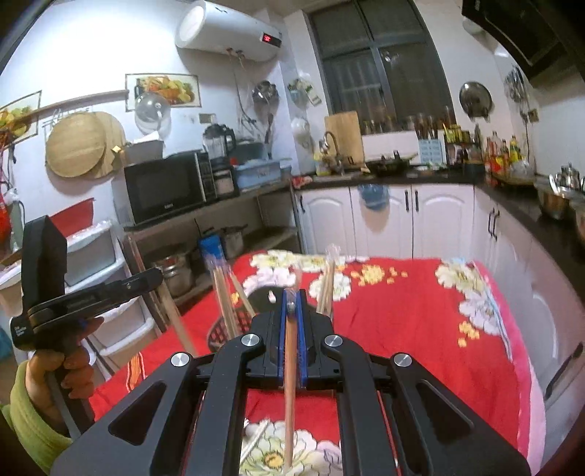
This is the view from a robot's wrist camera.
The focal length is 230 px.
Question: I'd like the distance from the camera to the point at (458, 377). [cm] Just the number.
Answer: 21

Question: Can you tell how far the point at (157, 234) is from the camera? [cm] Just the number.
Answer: 117

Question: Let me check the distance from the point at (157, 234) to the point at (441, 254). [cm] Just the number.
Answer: 176

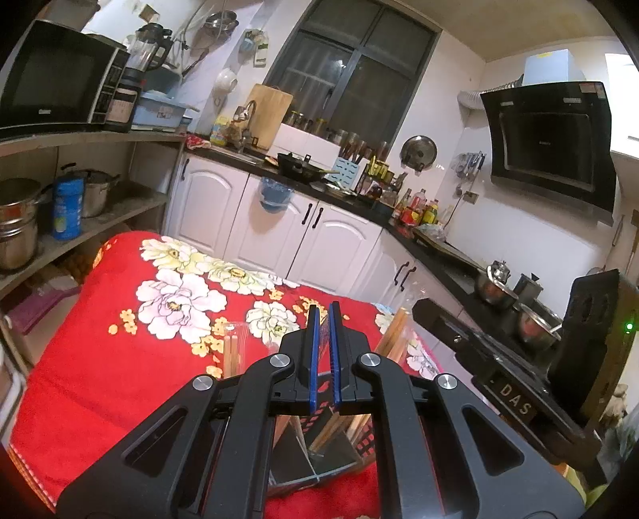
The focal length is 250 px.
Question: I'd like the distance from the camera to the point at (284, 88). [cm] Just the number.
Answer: 165

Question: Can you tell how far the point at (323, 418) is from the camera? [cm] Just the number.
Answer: 21

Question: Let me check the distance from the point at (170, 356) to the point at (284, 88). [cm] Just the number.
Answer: 203

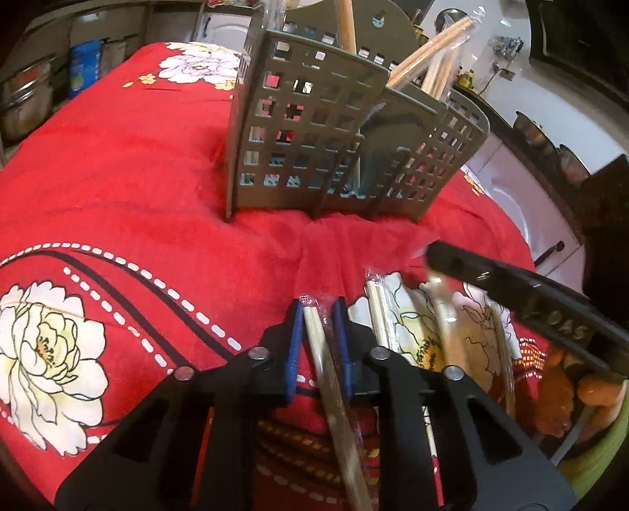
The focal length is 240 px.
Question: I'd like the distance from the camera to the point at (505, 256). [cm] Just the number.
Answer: 25

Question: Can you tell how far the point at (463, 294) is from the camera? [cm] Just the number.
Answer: 18

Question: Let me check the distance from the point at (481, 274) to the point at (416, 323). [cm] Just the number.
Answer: 5

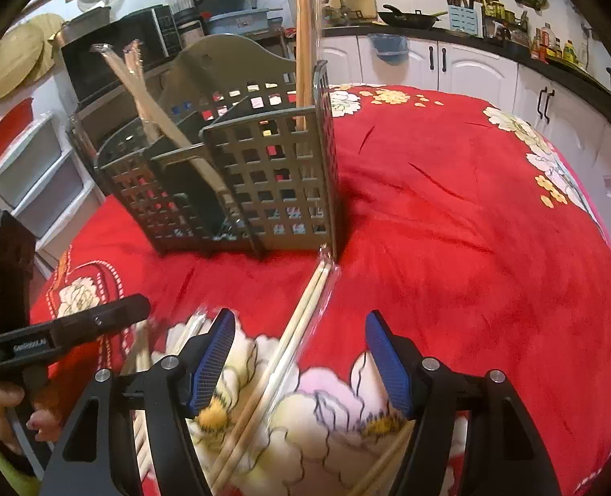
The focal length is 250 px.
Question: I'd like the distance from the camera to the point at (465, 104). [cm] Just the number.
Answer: 32

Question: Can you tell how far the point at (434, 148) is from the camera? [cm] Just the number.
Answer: 23

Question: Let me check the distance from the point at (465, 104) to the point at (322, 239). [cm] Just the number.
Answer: 41

